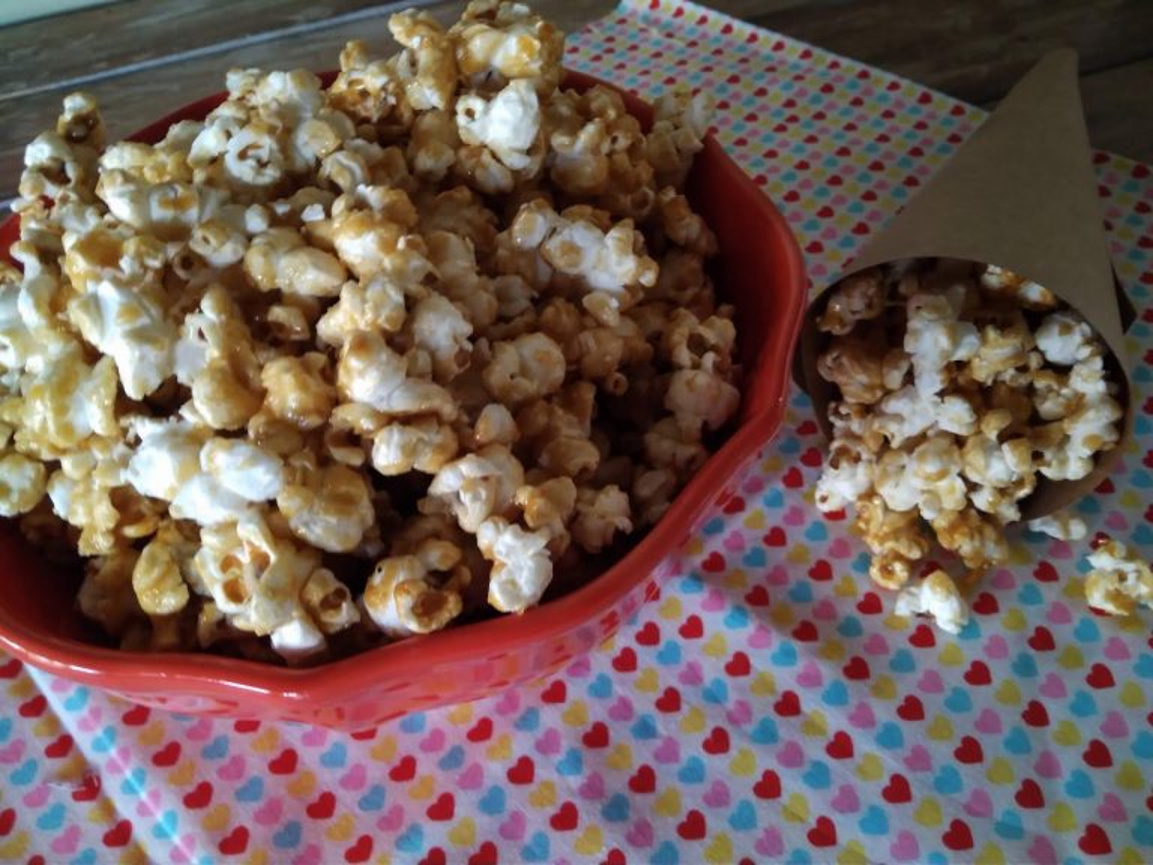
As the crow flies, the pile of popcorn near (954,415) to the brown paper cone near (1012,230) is 0.06 m.
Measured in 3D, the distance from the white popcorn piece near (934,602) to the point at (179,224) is 0.26 m.
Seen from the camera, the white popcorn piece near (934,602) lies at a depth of 0.51 m.
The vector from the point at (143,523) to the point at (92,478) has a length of 0.02 m.
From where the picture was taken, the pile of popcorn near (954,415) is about 0.51 m away.
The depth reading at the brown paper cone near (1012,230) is 0.51 m.
